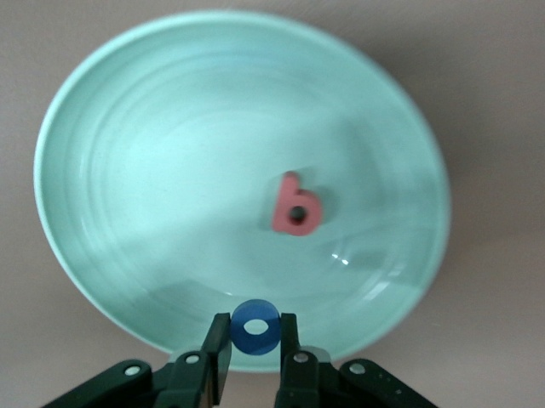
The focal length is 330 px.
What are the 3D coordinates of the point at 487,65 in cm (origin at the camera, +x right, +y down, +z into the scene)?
(9.3, -6.2, 14.3)

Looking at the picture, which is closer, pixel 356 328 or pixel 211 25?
pixel 211 25

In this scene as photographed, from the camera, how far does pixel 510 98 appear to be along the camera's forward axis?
149 mm

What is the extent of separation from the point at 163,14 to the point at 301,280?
153 mm

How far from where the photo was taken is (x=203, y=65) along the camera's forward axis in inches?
5.60

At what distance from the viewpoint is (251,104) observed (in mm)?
152

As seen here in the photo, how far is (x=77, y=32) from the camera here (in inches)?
5.77

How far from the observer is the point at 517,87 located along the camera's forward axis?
14.6 centimetres

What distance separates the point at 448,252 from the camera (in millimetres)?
188

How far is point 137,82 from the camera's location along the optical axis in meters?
0.15

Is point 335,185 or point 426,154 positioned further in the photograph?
point 335,185

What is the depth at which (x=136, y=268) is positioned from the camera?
0.20 metres

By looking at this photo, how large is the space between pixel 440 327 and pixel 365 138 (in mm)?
143

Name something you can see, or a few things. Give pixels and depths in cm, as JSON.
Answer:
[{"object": "green plate", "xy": [111, 170], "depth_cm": 17.0}]

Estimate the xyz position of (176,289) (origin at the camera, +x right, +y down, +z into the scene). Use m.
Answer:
(-0.061, 0.051, 0.204)

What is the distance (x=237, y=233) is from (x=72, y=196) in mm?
86

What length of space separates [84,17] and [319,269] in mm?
170

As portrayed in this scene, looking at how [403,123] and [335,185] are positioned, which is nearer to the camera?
[403,123]
